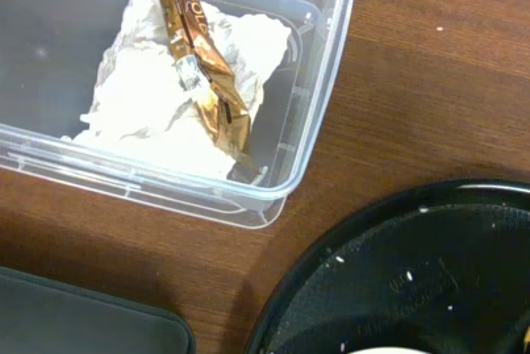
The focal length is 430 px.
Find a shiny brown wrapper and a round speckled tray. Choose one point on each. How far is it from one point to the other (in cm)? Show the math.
Shiny brown wrapper: at (204, 70), depth ≈ 29.6 cm
Round speckled tray: at (421, 279), depth ≈ 31.8 cm
Difference in the image plane ≈ 21.7 cm
Depth difference = 31.8 - 29.6 = 2.2 cm
Distance = √(difference in the image plane² + depth difference²) = √(21.7² + 2.2²) = 21.8 cm
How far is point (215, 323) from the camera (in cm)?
31.4
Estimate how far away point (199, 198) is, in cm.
32.3
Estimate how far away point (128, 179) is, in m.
0.322
